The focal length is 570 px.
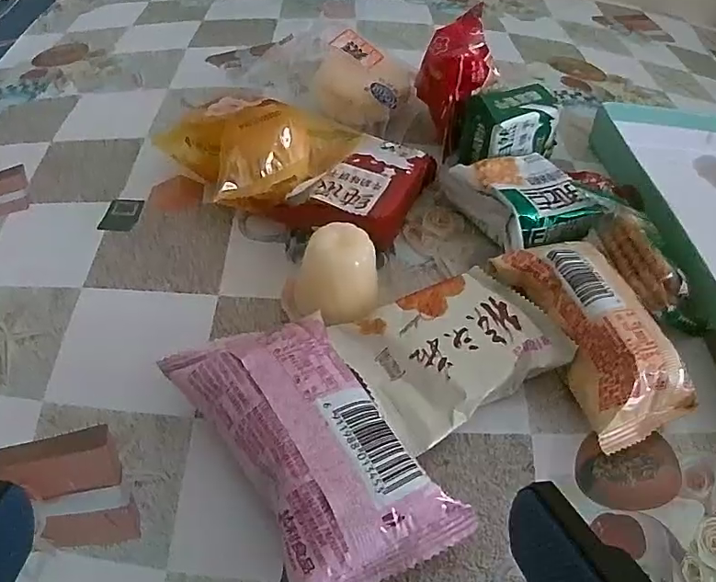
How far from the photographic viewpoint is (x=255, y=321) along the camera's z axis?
240 millimetres

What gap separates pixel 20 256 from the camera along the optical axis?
256mm

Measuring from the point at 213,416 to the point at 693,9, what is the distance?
73.4 cm

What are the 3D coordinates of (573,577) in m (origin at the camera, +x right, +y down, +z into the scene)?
(0.038, 0.047, 0.082)

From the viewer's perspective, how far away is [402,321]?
0.730 feet

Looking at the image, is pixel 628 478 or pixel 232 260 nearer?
pixel 628 478

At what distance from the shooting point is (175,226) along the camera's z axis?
0.898 feet

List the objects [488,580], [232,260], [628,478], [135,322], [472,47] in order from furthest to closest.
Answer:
[472,47] → [232,260] → [135,322] → [628,478] → [488,580]

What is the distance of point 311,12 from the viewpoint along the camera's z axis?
1.499 ft

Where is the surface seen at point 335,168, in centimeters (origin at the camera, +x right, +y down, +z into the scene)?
(-1.0, -6.0, 27.3)

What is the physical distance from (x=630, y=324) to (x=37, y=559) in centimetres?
24.0

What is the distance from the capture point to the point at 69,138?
1.058 ft

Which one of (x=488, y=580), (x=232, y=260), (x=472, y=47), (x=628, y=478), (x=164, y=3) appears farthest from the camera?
(x=164, y=3)

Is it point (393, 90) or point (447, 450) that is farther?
point (393, 90)

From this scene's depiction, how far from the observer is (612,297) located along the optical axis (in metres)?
0.213

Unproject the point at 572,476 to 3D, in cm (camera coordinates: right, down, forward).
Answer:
(8.6, 7.1, 20.3)

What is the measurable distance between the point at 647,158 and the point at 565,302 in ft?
0.632

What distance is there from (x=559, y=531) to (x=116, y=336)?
20.0 cm

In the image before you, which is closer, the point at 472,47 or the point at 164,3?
the point at 472,47

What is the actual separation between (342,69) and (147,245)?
0.151 meters

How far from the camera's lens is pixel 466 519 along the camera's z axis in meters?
0.172

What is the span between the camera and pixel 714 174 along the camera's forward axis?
345mm

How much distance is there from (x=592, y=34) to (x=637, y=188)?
0.277 meters
